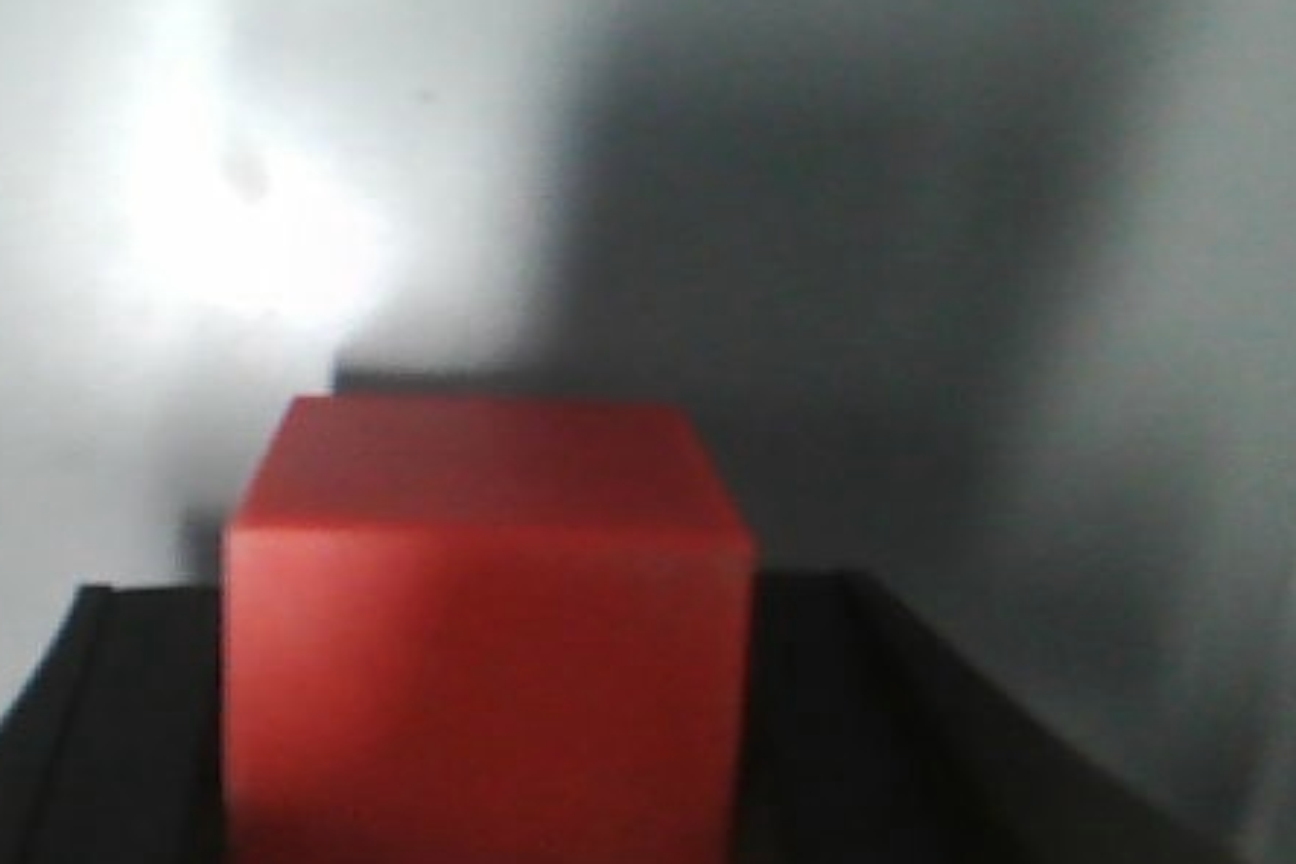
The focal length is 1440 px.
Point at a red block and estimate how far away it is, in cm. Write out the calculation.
Location: (486, 599)
Edge pixels: (225, 694), (738, 708)
Apparent size = √((738 - 225)² + (708 - 694)²) = 513 px
Physical size ≈ 3.3 cm
Distance = focal length × physical size / apparent size = 1440 × 3.3 / 513 = 9.3 cm
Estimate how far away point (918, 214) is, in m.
0.129
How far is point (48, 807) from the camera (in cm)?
8.6
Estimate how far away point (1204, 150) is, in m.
0.127
